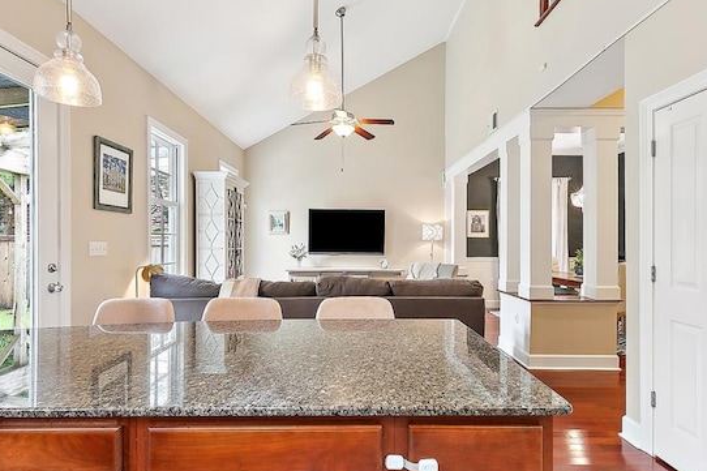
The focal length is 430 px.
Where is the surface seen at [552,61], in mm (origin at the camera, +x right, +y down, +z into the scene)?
(1610, -1406, 3471)

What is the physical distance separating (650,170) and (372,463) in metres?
2.36

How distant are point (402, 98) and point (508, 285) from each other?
4362 mm

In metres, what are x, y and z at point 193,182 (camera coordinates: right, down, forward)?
(-2.04, -0.69, 5.53)

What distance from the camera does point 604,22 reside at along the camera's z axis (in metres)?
2.79

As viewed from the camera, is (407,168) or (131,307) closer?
(131,307)

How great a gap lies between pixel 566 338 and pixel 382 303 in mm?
2623

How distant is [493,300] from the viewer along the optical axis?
7.89 m

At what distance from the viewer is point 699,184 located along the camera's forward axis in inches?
83.7

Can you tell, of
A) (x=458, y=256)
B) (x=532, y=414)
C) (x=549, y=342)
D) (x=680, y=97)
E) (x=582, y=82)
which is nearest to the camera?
(x=532, y=414)

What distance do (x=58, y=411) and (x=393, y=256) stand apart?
22.6ft

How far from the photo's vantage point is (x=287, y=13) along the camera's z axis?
4106 millimetres

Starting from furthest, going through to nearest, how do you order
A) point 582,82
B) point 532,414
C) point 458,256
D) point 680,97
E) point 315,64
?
point 458,256 > point 582,82 > point 680,97 > point 315,64 > point 532,414

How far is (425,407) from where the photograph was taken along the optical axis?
985mm

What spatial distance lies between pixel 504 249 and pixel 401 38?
3.76m

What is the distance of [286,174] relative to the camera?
783 cm

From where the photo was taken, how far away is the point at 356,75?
7.19 meters

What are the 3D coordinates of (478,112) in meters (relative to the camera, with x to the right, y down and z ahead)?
(1.63, -1.60, 5.62)

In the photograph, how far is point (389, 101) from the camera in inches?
305

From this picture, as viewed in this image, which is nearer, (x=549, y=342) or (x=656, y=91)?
(x=656, y=91)

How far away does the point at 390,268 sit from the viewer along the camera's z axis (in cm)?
763

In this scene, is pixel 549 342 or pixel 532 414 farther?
pixel 549 342

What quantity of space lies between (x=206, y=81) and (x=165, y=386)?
435 cm
